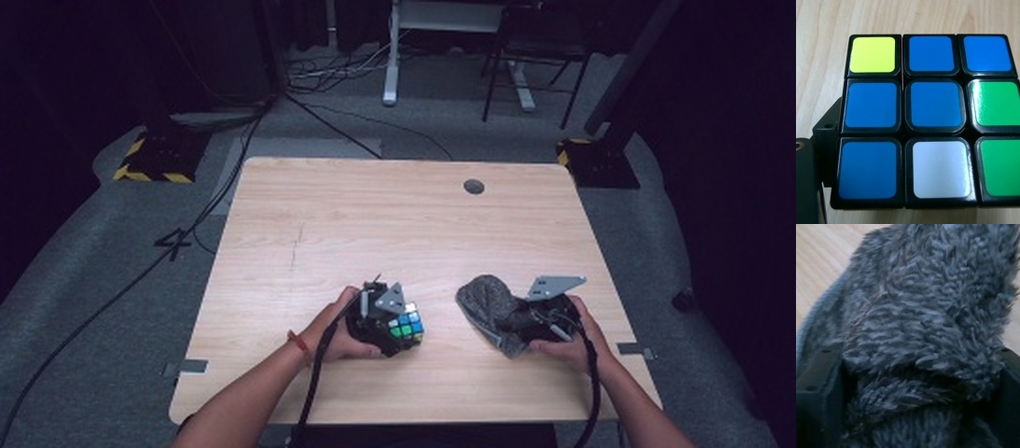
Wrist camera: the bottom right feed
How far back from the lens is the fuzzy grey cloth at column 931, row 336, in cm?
8.2 cm
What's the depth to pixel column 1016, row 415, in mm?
75 mm
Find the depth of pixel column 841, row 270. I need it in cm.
15.9 cm
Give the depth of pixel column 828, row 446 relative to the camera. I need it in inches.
2.7 in
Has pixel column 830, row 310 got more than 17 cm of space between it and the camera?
No
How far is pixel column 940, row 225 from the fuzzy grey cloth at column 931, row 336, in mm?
39 mm
